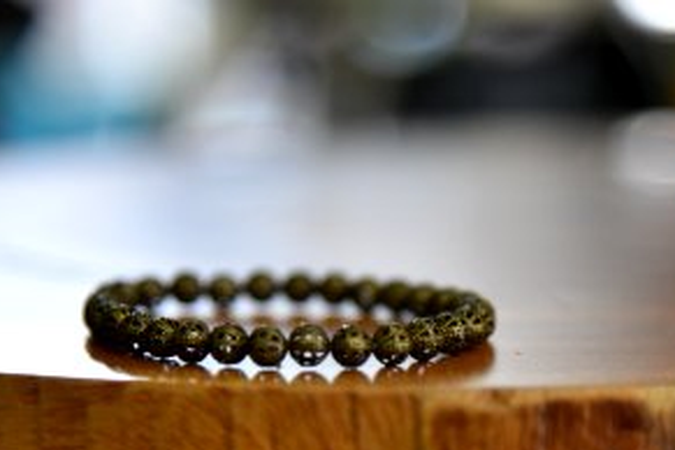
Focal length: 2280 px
- How much length does the beaded bracelet at pixel (302, 342) have?
- 7.2 cm
- Work out how far the beaded bracelet at pixel (302, 342) is from the camera's viewpoint.
- 38.7 cm
